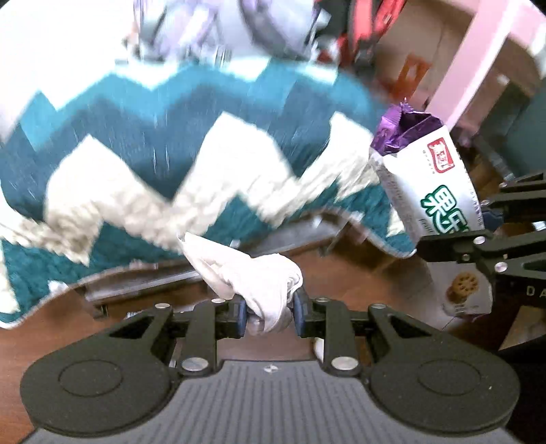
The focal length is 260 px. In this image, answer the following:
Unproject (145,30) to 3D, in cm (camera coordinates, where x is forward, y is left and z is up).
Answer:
(29.3, 20.8, 32.9)

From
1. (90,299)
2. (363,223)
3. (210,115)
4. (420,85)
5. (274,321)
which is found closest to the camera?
(274,321)

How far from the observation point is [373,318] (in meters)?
0.084

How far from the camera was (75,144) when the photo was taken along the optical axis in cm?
19.7

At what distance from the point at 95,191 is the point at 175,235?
0.382ft

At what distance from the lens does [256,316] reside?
115 mm

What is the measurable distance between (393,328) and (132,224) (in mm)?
258

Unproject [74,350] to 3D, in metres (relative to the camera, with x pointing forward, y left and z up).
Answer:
(0.053, 0.058, -0.037)

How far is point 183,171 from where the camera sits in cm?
23.2

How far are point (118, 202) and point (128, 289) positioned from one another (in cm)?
24.5

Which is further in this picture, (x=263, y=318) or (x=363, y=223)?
(x=363, y=223)

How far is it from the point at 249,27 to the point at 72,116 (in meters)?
0.334

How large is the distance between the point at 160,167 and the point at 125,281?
28.4 centimetres

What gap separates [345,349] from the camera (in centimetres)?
6.5

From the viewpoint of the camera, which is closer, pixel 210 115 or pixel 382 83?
pixel 210 115

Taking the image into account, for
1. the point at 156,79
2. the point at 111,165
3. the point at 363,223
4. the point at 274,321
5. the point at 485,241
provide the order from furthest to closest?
the point at 363,223 → the point at 156,79 → the point at 111,165 → the point at 485,241 → the point at 274,321

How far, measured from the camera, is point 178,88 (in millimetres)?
286

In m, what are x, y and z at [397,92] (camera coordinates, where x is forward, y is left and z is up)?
(0.754, -0.462, 0.492)

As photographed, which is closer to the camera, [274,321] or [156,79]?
[274,321]

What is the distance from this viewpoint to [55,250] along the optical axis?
0.231 metres

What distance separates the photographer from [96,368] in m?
0.049

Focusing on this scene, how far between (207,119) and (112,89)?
0.170 meters

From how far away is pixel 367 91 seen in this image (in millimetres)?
411
